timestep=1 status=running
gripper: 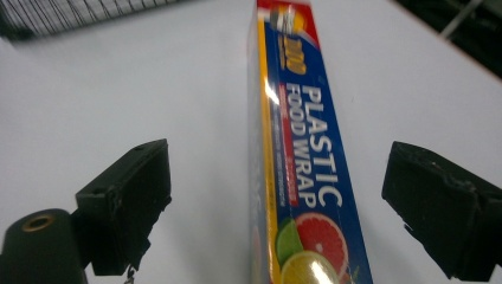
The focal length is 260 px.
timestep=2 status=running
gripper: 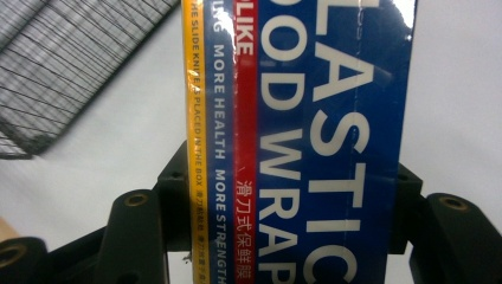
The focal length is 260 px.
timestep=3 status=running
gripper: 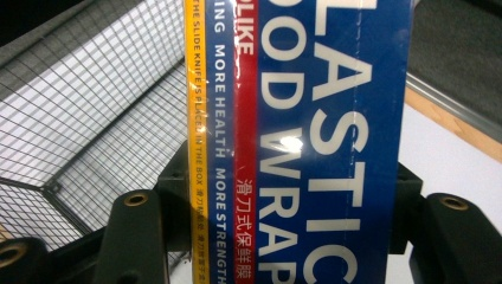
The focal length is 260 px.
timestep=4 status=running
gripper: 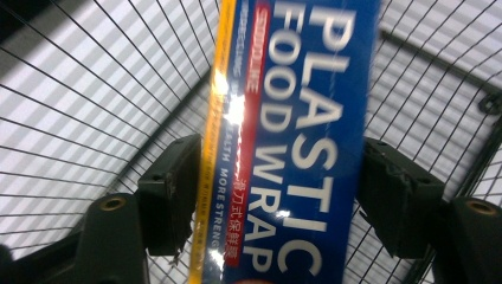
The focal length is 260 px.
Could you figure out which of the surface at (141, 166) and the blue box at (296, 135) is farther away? The surface at (141, 166).
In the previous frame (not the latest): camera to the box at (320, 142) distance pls 5.3 cm.
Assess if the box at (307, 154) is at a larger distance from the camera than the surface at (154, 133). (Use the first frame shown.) No.
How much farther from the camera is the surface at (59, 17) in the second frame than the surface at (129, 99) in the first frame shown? 4.9 cm.
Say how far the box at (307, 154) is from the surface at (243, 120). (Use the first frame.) 8.6 cm.
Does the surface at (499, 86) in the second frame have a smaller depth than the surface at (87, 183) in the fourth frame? No.
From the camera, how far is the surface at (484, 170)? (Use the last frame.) 17.6 cm.
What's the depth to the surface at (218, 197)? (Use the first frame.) 19.0 cm.
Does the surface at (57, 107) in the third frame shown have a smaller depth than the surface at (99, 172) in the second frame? No.
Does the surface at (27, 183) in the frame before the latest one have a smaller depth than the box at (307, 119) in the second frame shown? No.
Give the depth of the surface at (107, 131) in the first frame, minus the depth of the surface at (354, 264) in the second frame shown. 14.1 cm.
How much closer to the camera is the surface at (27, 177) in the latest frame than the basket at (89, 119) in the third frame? 20.5 cm.
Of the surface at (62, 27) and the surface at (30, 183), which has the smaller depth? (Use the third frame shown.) The surface at (62, 27).
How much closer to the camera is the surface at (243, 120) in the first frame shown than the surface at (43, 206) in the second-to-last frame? 10.4 cm.
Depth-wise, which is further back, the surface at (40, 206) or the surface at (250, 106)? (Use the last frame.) The surface at (40, 206).
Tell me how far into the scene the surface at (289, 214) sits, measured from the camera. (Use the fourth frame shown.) 8.2 cm.
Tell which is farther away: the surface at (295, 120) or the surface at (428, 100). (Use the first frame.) The surface at (428, 100).
